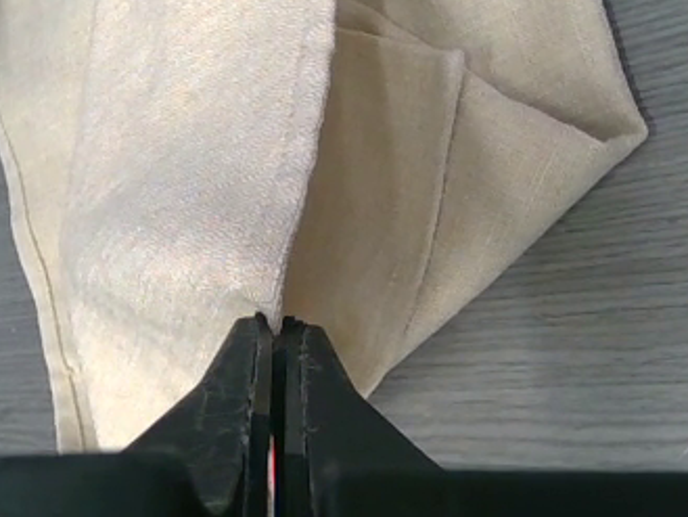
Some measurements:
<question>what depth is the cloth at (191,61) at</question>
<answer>around 0.227 m</answer>
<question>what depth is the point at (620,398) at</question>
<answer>around 0.219 m</answer>
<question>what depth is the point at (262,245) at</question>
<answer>around 0.177 m</answer>
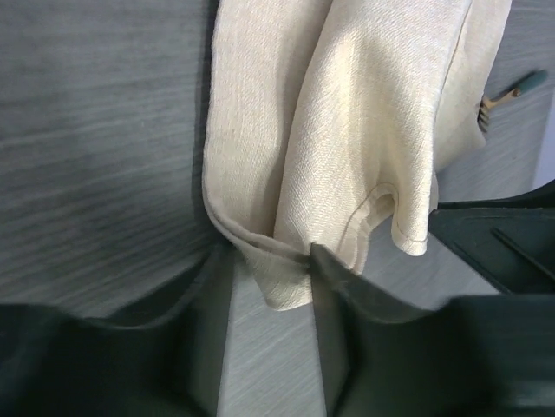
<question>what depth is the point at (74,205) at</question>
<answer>around 0.109 m</answer>
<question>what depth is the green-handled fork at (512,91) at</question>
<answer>around 0.325 m</answer>
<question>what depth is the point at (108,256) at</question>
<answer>around 0.121 m</answer>
